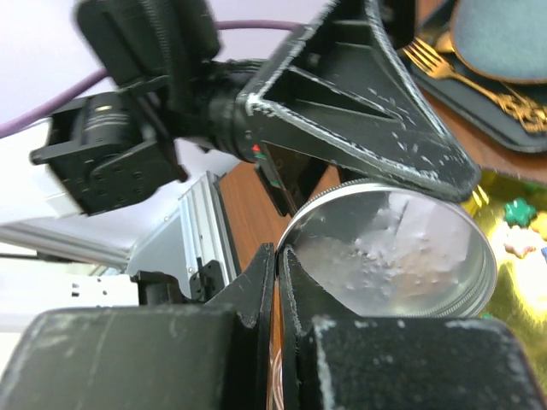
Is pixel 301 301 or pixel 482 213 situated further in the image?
pixel 482 213

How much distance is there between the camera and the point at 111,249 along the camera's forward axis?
747 mm

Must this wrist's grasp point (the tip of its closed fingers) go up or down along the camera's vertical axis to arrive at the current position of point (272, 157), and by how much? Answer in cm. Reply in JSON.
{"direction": "up", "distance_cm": 4.2}

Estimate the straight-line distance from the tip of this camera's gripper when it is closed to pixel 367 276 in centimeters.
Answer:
4.5

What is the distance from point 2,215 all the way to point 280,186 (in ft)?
0.634

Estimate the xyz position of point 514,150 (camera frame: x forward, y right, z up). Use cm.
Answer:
(32.4, 22.8, 5.8)

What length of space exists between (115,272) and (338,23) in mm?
759

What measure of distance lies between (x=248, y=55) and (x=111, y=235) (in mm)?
484

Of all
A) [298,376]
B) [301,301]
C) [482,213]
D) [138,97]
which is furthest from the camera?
[482,213]

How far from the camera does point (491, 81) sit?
13.94 inches

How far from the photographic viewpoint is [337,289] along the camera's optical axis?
15.9 cm

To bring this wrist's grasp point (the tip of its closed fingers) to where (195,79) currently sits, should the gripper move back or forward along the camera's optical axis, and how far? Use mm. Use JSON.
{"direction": "forward", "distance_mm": 45}

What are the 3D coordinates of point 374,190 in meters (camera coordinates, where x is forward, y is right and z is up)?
(0.133, 0.037, 0.008)

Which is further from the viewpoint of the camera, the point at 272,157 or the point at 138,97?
the point at 138,97

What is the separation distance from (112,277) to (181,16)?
31.5 cm

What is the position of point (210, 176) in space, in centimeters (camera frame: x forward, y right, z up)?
(66.7, -13.8, 6.7)

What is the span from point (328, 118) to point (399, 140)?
1.15 inches

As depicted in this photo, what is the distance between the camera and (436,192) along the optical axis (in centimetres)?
11.2

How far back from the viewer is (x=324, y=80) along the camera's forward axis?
0.131 meters

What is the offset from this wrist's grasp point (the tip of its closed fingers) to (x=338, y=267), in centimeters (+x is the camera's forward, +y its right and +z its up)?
(0.6, 2.8, -0.9)

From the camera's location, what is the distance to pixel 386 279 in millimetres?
159

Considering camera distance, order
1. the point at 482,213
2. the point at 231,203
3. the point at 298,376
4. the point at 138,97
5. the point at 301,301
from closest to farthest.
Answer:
the point at 298,376 → the point at 301,301 → the point at 138,97 → the point at 482,213 → the point at 231,203

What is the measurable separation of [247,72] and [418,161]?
0.405 feet

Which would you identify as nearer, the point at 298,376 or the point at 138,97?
the point at 298,376

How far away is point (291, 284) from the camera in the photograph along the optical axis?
98 millimetres

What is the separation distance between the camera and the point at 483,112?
355mm

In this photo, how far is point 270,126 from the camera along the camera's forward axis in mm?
131
